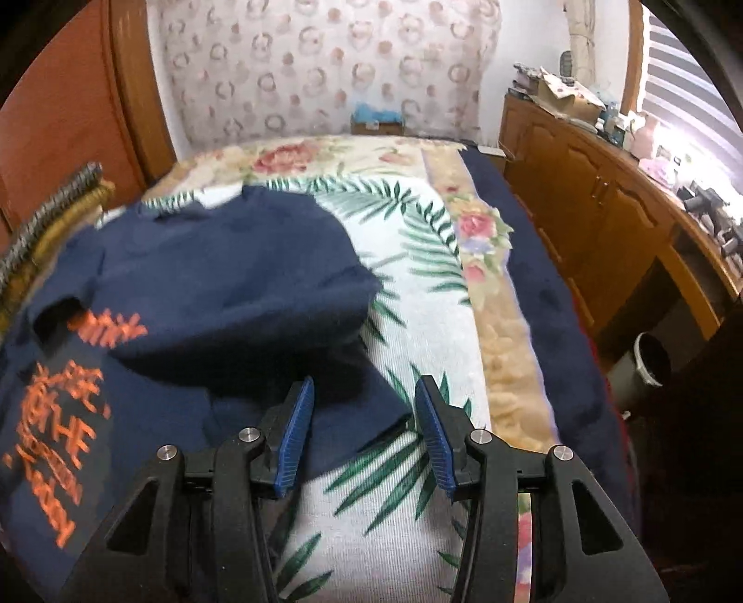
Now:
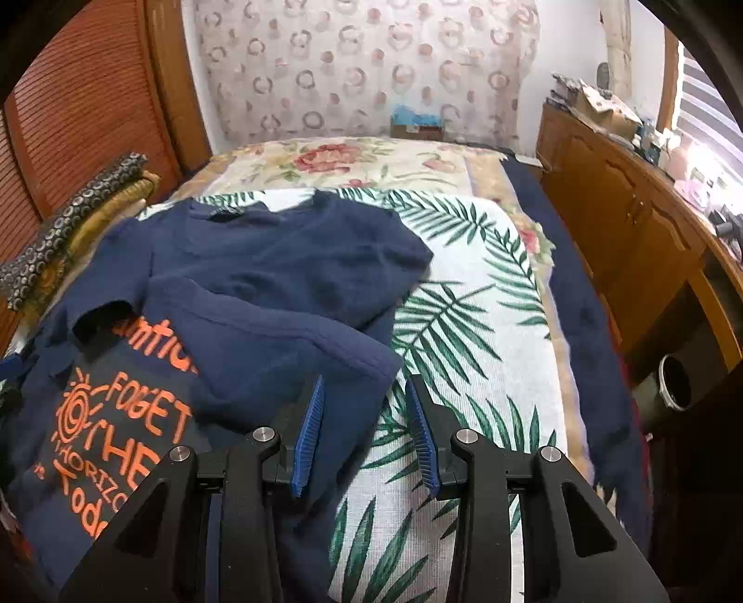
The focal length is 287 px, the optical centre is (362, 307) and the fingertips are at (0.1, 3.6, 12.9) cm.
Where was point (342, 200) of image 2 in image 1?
[269, 191]
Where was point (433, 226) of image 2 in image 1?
[351, 206]
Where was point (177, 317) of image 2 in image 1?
[121, 308]
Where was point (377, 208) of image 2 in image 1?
[298, 195]
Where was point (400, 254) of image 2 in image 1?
[313, 235]
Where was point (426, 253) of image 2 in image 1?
[332, 230]
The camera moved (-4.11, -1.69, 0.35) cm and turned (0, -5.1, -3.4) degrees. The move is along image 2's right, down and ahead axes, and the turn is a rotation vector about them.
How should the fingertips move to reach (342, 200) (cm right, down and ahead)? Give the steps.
Same point in image 1: (269, 191)
Lens distortion: too large to triangulate
Depth ≈ 23.7 cm
Right of the camera ≈ -1.8 cm
Down from the camera ≈ -9.4 cm
From the fingertips = (right, down, depth) − fingertips = (-1.8, -9.4, 23.7) − (0.1, 3.6, 12.9) = (-1.9, -13.0, 10.8) cm
Between the fingers? no
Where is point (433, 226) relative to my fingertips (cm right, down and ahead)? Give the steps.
Same point in image 1: (351, 206)
Lens distortion: too large to triangulate
Depth ≈ 22.4 cm
Right of the camera ≈ 5.8 cm
Down from the camera ≈ -6.7 cm
From the fingertips = (right, down, depth) − fingertips = (5.8, -6.7, 22.4) − (0.1, 3.6, 12.9) = (5.7, -10.3, 9.5) cm
Between the fingers? no
